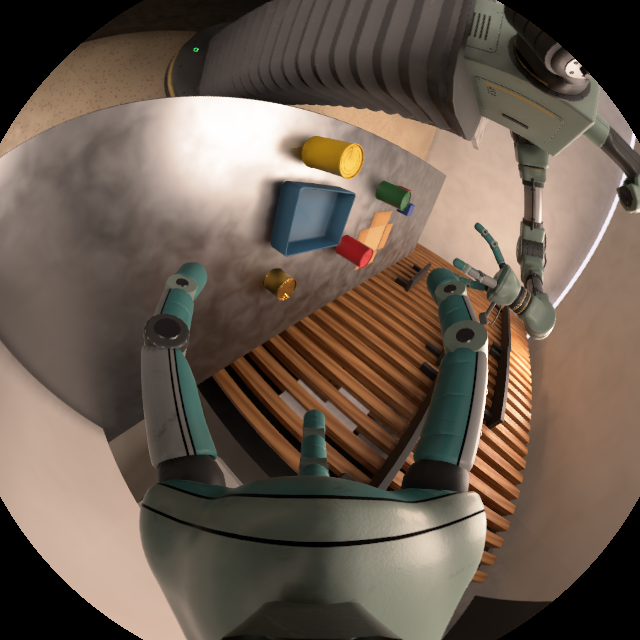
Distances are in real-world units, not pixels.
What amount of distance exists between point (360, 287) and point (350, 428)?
1220 mm

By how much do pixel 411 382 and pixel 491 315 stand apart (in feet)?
6.22

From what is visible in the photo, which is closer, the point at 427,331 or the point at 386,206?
the point at 386,206

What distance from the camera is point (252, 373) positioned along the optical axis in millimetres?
1143

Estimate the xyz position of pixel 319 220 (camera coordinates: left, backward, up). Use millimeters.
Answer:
(1, -479, 232)

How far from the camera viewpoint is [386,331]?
1.59m

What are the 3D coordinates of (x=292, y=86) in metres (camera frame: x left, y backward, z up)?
(0.065, -0.308, 0.555)

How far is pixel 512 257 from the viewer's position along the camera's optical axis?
96.16 inches

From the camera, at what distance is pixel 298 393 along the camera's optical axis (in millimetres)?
1123

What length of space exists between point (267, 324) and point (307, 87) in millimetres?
632

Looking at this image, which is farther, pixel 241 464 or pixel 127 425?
pixel 241 464

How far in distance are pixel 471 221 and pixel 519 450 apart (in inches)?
126.78

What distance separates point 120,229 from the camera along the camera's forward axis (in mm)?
180

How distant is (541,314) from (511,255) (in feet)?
11.44

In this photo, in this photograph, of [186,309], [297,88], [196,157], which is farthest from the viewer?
[297,88]

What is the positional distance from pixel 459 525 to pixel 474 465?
1.59 m

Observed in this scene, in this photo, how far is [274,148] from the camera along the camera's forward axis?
0.899ft

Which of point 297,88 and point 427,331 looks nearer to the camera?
point 297,88

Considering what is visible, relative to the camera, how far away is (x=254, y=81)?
30.8 centimetres

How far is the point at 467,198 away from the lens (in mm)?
2556

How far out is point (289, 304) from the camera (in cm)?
62.6

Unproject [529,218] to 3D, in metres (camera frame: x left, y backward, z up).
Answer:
(-0.583, -0.366, 0.282)

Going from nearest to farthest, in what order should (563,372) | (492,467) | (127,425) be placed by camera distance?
(127,425) < (492,467) < (563,372)
